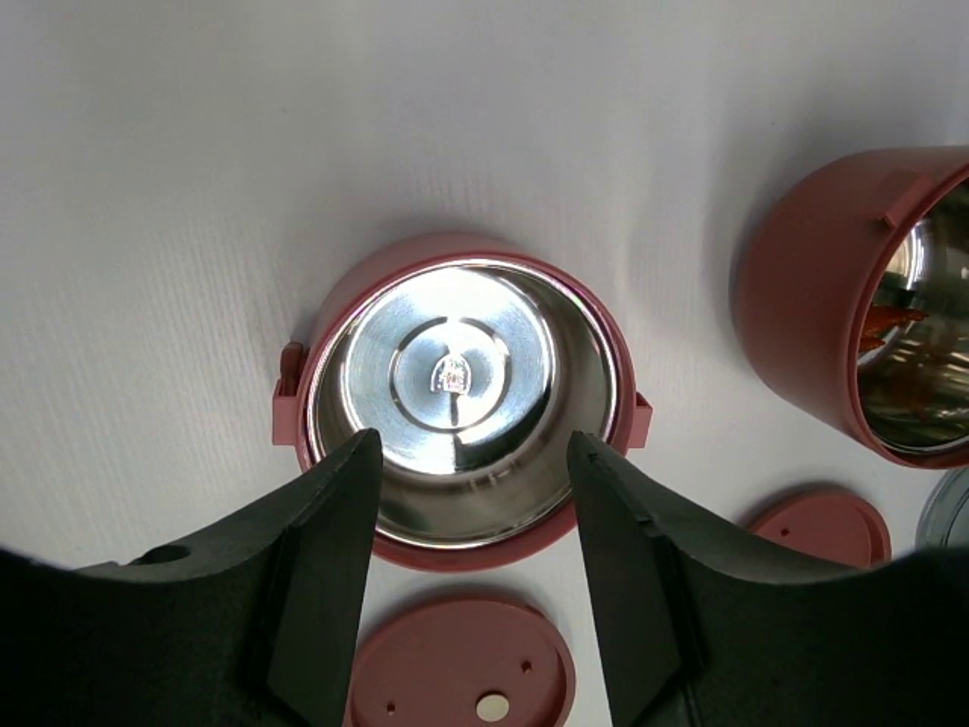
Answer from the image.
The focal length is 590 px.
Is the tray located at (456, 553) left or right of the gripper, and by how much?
left by 0.012 meters
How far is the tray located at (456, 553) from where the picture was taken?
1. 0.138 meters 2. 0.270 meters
2
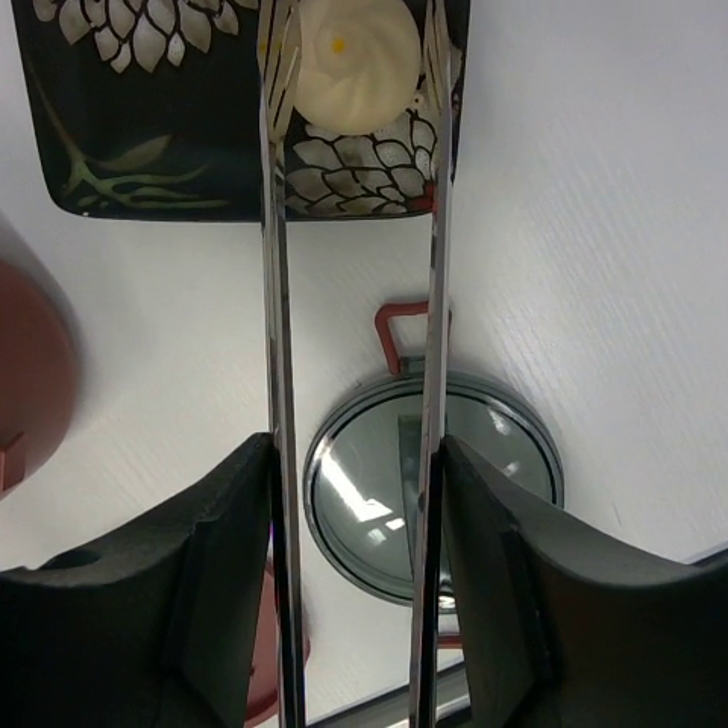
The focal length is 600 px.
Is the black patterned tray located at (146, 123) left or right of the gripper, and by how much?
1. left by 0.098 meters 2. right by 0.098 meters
1
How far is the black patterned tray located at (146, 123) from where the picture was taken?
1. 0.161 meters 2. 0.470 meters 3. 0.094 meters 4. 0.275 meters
4
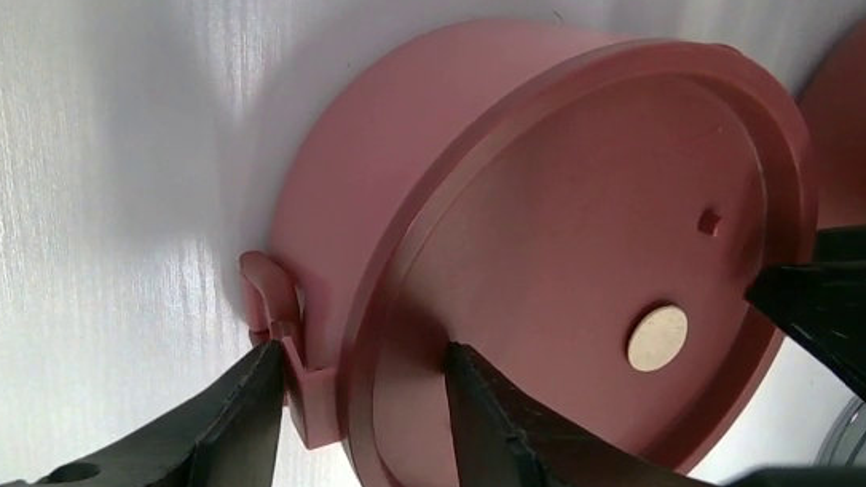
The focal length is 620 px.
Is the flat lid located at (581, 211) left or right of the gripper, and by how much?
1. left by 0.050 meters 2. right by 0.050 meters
2
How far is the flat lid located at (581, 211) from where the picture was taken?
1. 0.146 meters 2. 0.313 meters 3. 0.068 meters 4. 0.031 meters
1
